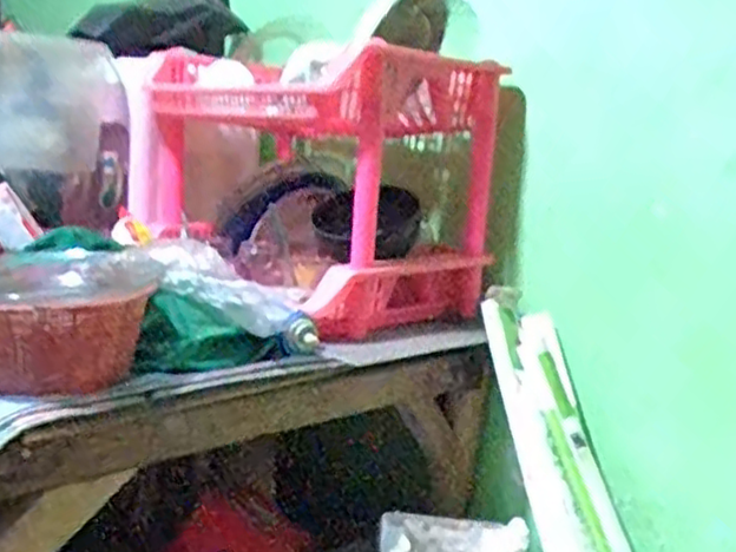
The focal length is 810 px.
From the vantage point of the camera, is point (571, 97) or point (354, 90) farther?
point (571, 97)

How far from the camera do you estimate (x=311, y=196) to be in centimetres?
120.1

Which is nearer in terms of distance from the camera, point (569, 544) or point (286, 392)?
point (286, 392)

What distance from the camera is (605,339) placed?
3.533ft

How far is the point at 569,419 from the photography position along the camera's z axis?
1.01m

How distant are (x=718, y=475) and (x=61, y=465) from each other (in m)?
0.75

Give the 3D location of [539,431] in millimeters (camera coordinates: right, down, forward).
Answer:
(217, 196, 1023)

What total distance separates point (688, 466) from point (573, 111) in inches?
19.08

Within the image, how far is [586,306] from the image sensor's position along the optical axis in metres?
1.09

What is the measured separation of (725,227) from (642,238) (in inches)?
4.05

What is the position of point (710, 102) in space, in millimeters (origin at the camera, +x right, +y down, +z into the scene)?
(451, -229, 1067)

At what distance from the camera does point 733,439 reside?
97.5cm

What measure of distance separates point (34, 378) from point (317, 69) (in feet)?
1.51

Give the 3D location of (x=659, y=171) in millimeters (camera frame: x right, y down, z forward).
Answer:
(382, -137, 1060)

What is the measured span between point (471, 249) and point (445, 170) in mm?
137

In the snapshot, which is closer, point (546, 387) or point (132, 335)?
point (132, 335)

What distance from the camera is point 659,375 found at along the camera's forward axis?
1037 millimetres

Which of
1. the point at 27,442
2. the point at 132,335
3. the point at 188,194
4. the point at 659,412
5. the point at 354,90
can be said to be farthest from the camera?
the point at 188,194

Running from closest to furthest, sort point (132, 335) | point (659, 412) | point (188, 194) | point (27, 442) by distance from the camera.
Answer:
point (27, 442)
point (132, 335)
point (659, 412)
point (188, 194)

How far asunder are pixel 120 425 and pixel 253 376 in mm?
161

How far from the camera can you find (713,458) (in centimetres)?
99.0

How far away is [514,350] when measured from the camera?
41.06 inches

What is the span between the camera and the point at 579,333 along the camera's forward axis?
109.3cm
